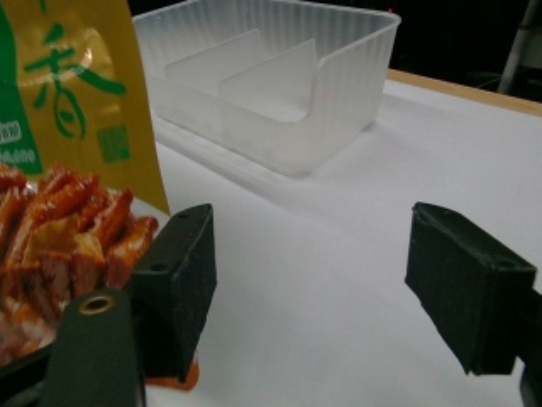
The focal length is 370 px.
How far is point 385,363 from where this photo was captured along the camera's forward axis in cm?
17.8

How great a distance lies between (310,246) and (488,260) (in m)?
0.17

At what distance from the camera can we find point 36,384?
6.3 centimetres

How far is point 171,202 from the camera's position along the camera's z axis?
0.28 m

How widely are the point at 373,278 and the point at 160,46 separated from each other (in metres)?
0.32

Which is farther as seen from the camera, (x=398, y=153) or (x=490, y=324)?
(x=398, y=153)

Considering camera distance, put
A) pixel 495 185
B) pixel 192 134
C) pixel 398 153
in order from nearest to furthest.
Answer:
pixel 495 185 < pixel 398 153 < pixel 192 134

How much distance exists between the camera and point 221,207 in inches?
10.85

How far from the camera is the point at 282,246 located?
0.791 feet

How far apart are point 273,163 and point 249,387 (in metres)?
0.17

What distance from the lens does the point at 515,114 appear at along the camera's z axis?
0.34 metres

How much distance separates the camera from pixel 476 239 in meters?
0.08

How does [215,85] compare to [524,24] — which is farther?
[524,24]

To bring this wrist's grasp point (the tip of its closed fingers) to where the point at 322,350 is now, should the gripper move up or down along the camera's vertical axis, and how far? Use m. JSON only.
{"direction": "down", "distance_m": 0.068}

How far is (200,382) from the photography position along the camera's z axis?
0.18 m

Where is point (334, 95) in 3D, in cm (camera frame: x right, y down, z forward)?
(4.6, -7.7, 26.2)

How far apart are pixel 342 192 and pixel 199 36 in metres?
0.26

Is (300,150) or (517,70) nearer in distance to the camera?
(300,150)

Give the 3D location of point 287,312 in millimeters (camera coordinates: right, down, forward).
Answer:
(9, 60, 203)

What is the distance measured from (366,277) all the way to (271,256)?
2.35 inches

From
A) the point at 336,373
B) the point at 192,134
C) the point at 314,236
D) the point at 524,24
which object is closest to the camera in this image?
the point at 336,373

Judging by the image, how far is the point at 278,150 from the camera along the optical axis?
281 mm

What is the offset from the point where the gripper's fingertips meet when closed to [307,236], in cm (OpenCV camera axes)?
(1.3, 1.6, 13.5)

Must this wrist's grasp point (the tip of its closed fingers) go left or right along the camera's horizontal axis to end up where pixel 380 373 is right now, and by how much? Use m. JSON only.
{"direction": "right", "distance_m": 0.041}

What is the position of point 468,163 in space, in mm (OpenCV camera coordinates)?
(160, -32, 293)

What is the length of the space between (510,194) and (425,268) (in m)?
0.22

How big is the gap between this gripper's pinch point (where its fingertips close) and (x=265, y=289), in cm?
11.4
